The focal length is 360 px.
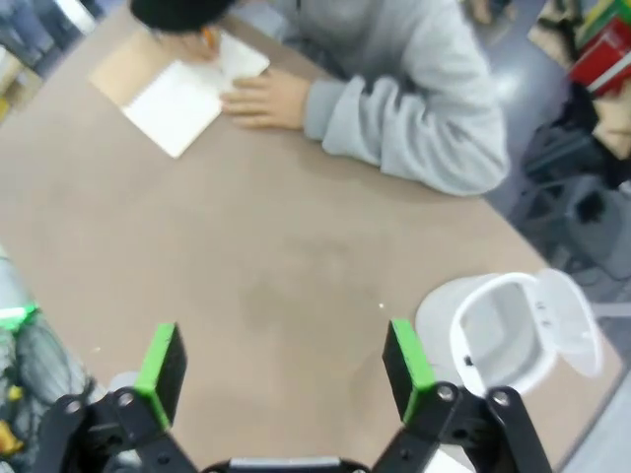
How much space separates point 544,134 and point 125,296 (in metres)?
1.69

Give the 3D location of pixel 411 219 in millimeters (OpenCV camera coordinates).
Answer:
(131, -35, 480)

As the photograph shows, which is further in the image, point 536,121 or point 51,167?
point 536,121

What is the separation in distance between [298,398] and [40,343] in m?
0.60

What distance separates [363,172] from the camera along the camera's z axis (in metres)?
0.49

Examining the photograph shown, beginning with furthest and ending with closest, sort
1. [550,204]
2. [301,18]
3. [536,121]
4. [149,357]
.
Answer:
[536,121] → [550,204] → [301,18] → [149,357]

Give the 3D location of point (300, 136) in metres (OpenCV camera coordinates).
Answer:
(-0.023, -0.155, 0.494)

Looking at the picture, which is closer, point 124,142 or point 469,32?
point 469,32

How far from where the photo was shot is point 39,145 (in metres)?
0.50

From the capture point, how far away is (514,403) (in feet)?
0.29

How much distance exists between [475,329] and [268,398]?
0.30m

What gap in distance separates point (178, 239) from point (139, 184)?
0.11 m

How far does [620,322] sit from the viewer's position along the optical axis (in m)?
1.36

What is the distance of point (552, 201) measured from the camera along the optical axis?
48.75 inches

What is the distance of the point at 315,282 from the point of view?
0.47m

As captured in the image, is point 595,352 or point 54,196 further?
point 54,196

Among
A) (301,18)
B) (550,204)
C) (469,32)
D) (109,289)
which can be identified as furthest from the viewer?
(550,204)

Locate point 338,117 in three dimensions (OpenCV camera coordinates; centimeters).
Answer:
(2.9, -16.1, 43.4)

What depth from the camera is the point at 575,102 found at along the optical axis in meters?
1.01

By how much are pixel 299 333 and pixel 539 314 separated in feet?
0.99

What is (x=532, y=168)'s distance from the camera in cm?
133.0

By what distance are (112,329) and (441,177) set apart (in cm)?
51.7

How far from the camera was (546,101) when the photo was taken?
4.837 ft
